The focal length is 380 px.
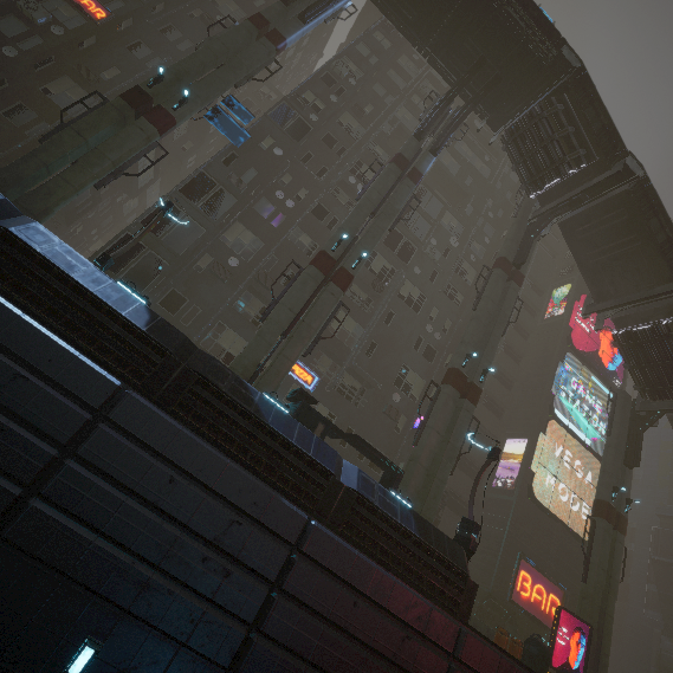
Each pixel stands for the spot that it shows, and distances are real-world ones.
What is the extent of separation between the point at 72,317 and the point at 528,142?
24.9 m

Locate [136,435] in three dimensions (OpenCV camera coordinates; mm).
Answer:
(-4806, 2369, 8984)

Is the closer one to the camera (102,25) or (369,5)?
(102,25)

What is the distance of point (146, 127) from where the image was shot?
15.3 meters

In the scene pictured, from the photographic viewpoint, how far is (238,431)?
34.9ft

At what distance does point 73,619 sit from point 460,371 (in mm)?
17625

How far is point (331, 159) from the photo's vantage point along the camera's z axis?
94.1ft

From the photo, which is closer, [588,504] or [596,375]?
[588,504]

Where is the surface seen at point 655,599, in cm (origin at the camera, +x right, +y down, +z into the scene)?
(3546, 2915, 4490)

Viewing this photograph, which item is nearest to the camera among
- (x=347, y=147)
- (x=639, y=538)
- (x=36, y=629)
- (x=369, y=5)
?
(x=36, y=629)

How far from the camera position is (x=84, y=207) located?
2488 centimetres

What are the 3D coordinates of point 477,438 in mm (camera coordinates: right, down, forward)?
(11622, 8391, 32339)

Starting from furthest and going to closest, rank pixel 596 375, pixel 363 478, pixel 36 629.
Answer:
pixel 596 375 > pixel 363 478 > pixel 36 629

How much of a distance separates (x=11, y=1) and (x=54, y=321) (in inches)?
900

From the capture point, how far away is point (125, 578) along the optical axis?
831 cm

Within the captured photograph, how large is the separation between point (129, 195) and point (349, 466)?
28.8 meters

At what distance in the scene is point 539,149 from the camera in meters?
22.2

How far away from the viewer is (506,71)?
22.5m

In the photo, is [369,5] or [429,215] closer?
[429,215]

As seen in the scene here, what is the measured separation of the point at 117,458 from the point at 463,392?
1661cm

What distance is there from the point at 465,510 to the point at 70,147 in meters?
33.0

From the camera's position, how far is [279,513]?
1014 centimetres

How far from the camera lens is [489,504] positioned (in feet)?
96.8
